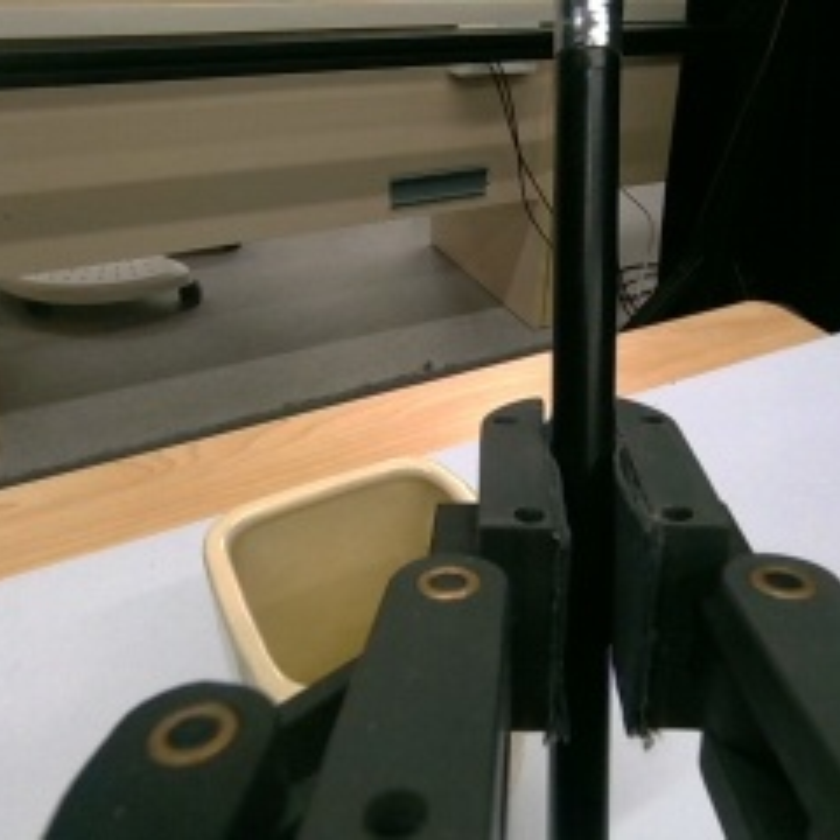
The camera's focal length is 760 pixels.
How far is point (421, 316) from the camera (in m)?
1.855
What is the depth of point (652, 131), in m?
1.672
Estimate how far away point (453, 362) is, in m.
1.692
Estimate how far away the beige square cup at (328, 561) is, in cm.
22.6
